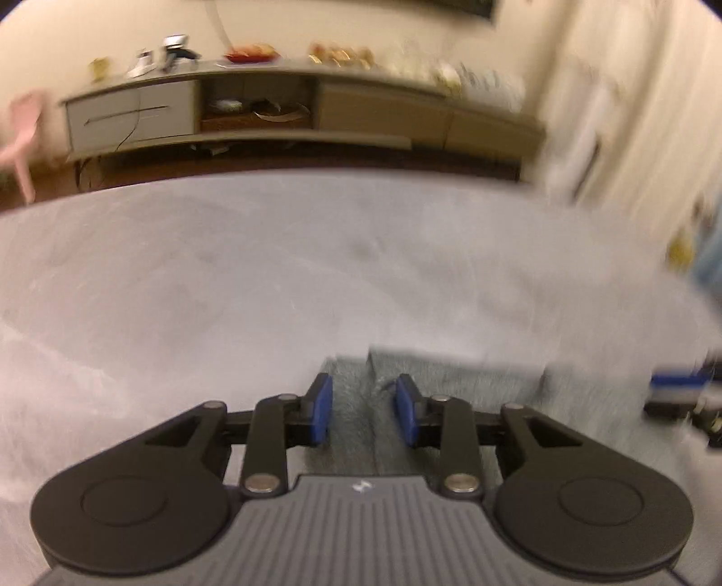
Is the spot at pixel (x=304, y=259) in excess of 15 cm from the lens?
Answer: Yes.
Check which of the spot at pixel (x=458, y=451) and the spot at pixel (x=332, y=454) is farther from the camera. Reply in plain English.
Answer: The spot at pixel (x=332, y=454) lies farther out.
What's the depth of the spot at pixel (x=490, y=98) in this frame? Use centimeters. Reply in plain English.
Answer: 141.8 cm from the camera.
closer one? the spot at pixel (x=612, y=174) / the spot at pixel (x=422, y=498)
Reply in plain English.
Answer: The spot at pixel (x=422, y=498) is nearer the lens.
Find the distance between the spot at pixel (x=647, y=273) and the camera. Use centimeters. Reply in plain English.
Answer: Around 38.7 cm.
